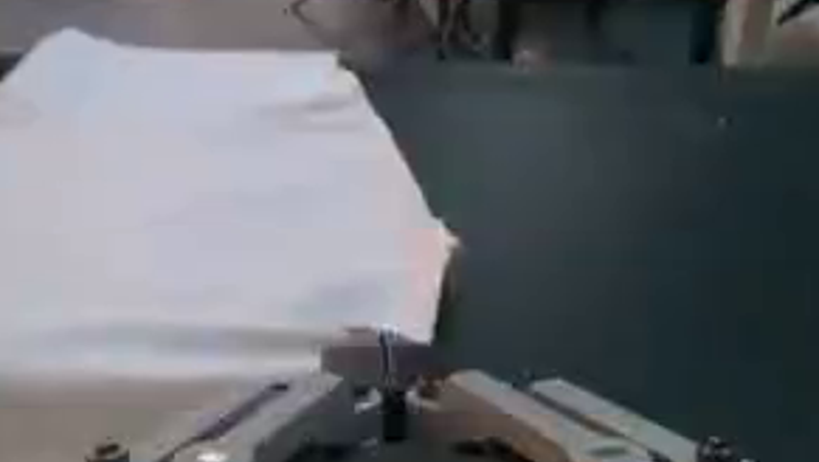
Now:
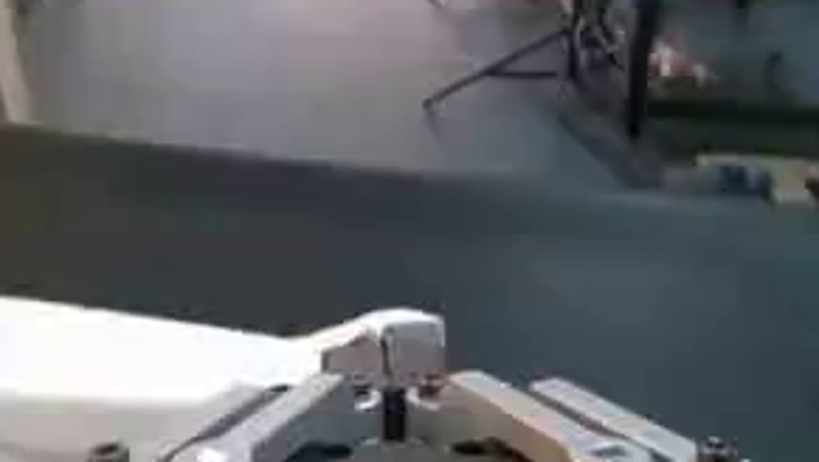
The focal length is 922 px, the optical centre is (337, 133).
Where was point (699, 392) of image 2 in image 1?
[541, 160]
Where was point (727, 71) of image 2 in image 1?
hidden
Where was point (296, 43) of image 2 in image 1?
hidden
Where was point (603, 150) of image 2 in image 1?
hidden
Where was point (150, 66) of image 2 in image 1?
hidden
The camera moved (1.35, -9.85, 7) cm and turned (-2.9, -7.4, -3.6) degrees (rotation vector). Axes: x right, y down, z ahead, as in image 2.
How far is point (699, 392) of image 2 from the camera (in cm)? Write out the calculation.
Match in image 1: (541, 160)
Lens distortion: small
Corrected for the turn = (541, 160) rotated by (2.9, 7.4, 3.6) degrees = (669, 131)
Shift in y = 131 − 392 = -261 px
Pixels from centre = 131 − 133 = -2 px
Depth = (focal length × move down − pixels from centre × move ahead) / shift = (922 × (-9.85) − (-2) × 7) / (-261) = (-9081.7 − (-14)) / (-261) = -9067.7 / (-261) = 34.7 cm
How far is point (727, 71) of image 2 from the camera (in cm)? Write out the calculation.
Match in image 1: hidden, so can't triangulate
Depth by eye ≈ 277.3 cm
